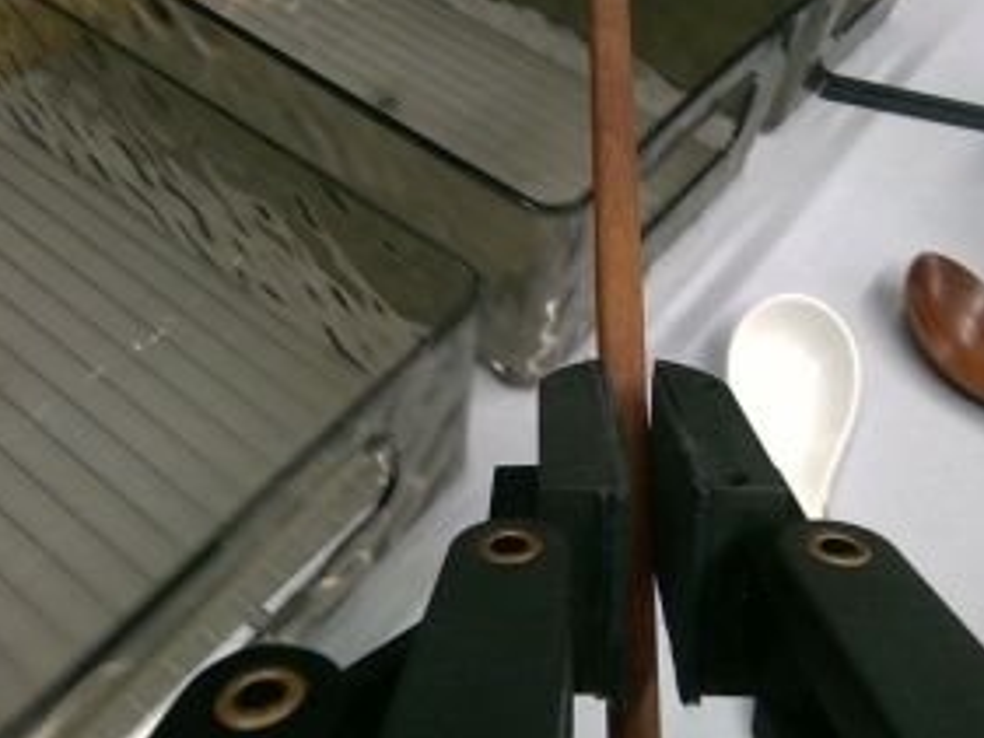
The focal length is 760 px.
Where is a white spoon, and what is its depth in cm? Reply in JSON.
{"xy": [793, 351], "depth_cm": 23.8}
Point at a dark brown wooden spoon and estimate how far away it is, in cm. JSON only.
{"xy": [978, 348], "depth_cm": 25.3}
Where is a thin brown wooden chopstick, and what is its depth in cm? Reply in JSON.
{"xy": [614, 222], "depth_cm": 11.2}
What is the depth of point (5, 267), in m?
0.236
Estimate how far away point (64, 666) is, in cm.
17.6
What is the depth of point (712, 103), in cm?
22.2
